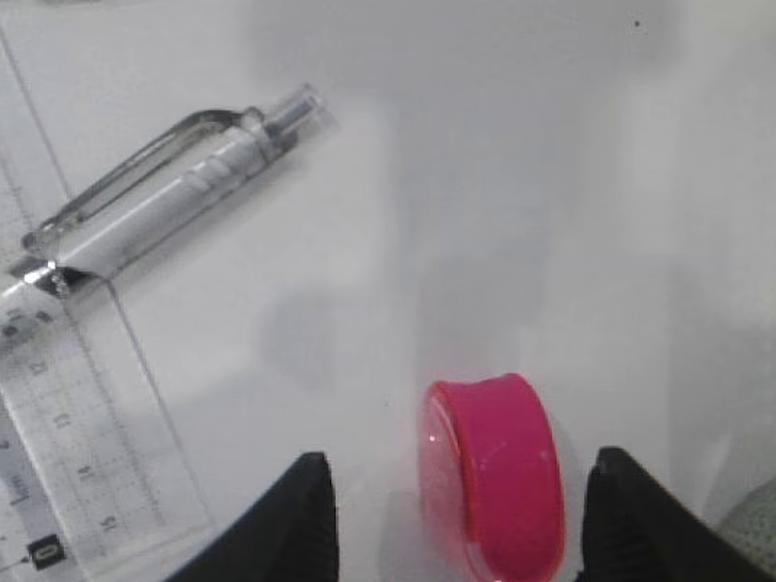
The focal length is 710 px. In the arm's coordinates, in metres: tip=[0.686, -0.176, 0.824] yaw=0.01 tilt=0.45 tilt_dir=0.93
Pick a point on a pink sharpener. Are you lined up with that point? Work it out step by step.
Pink sharpener: at (488, 465)
Going straight down, the gripper lands at: (451, 464)
Error right in the image ~ 0.005 m
Error up in the image ~ 0.000 m
Image right, in the arm's axes = (cos(yaw), sin(yaw)) = (cos(0.01), sin(0.01)) = (1.000, 0.010)
Image up, in the arm's axes = (-sin(yaw), cos(yaw)) = (-0.010, 1.000)
Move = error right * image right + error up * image up = 0.005 * (1.000, 0.010) + 0.000 * (-0.010, 1.000) = (0.005, 0.000) m
Goal = tip + move = (0.686, -0.176) + (0.005, 0.000) = (0.691, -0.176) m
Distance to move = sqrt(0.005**2 + 0.000**2) = 0.005 m
Lined up (within 0.02 m)? 0.005 < 0.02, so yes
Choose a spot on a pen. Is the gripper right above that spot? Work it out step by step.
Pen: at (218, 148)
Going straight down, the gripper lands at: (451, 464)
Error right in the image ~ -0.037 m
Error up in the image ~ 0.056 m
Image right, in the arm's axes = (cos(yaw), sin(yaw)) = (cos(0.01), sin(0.01)) = (1.000, 0.010)
Image up, in the arm's axes = (-sin(yaw), cos(yaw)) = (-0.010, 1.000)
Move = error right * image right + error up * image up = -0.037 * (1.000, 0.010) + 0.056 * (-0.010, 1.000) = (-0.038, 0.056) m
Goal = tip + move = (0.686, -0.176) + (-0.038, 0.056) = (0.648, -0.120) m
Distance to move = sqrt((-0.038)**2 + 0.056**2) = 0.068 m
Lined up (within 0.02 m)? 0.068 >= 0.02, so no
